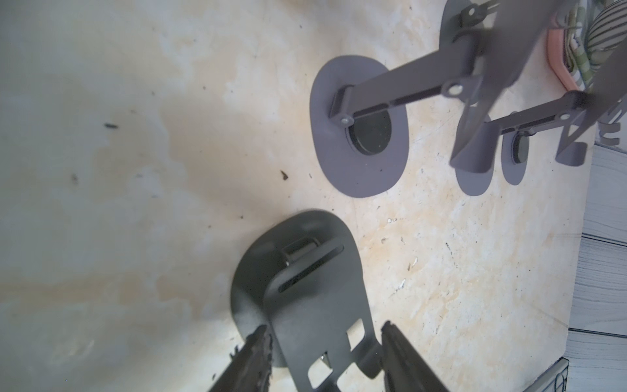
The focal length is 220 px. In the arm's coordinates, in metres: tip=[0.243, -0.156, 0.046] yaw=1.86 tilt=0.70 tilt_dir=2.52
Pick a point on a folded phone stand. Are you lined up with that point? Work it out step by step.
Folded phone stand: pixel (306, 288)
Where the gripper would land, going straight down: (298, 309)
Gap right in the image ≈ 0.005 m
Gap up in the image ≈ 0.009 m
Image right, in the arm's axes = (cos(yaw), sin(yaw)) = (cos(1.86), sin(1.86)) = (-0.285, 0.958)
Image up, in the arm's axes = (-sin(yaw), cos(yaw)) = (-0.958, -0.285)
Move = gap right × image right + gap up × image up = 0.005 × (-0.285, 0.958) + 0.009 × (-0.958, -0.285) = (-0.010, 0.002) m
Target = tip + move = (0.243, -0.156) + (-0.010, 0.002) = (0.233, -0.154) m
Distance to move = √((-0.010)² + 0.002²) = 0.010 m
Lined up (within 0.02 m)? 0.010 < 0.02, so yes
